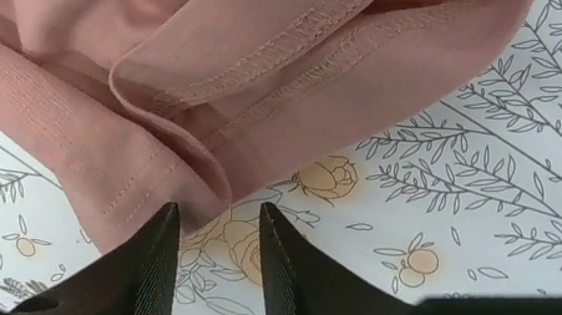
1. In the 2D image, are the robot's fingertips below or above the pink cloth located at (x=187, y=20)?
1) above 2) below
2
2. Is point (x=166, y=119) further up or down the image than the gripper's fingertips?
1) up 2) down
1
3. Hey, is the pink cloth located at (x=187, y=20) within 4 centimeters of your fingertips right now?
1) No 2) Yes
1
